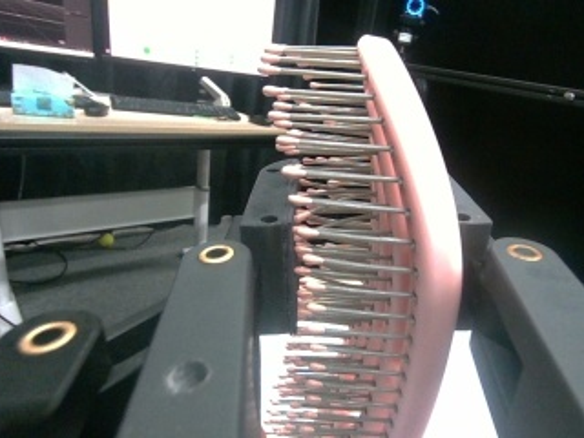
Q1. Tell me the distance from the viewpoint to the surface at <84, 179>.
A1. About 1676 millimeters

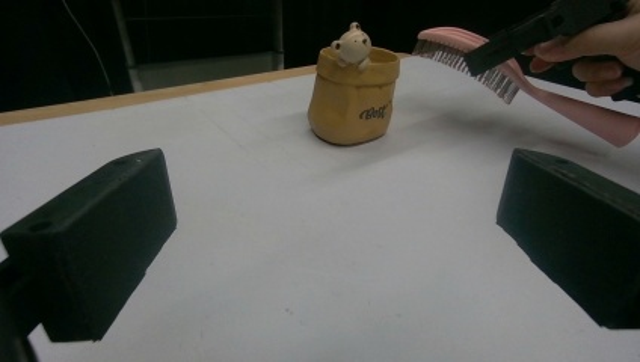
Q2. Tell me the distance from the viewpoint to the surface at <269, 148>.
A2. About 307 millimeters

